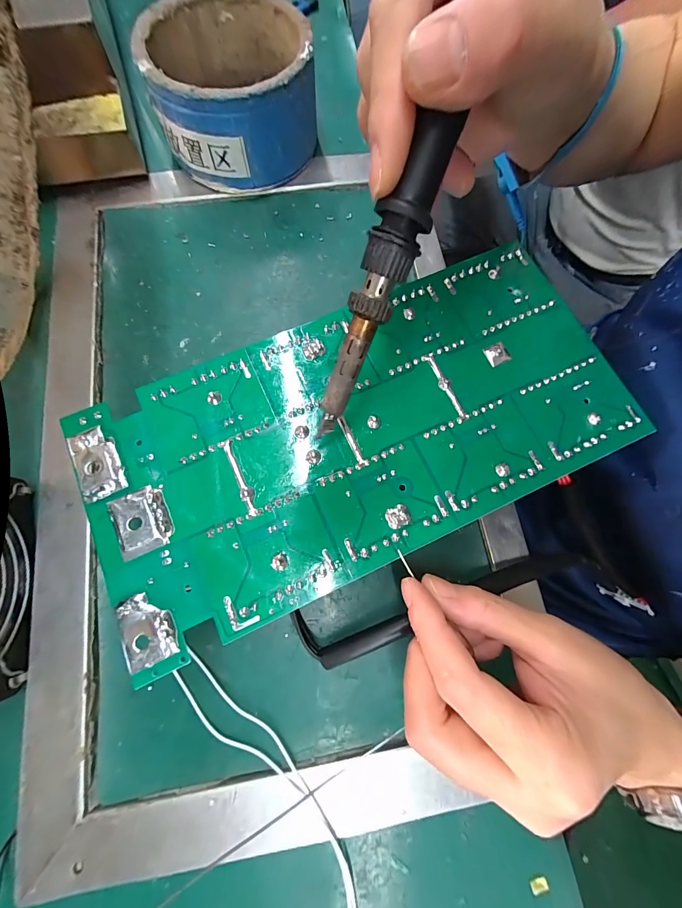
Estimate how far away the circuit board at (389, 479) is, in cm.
17.9
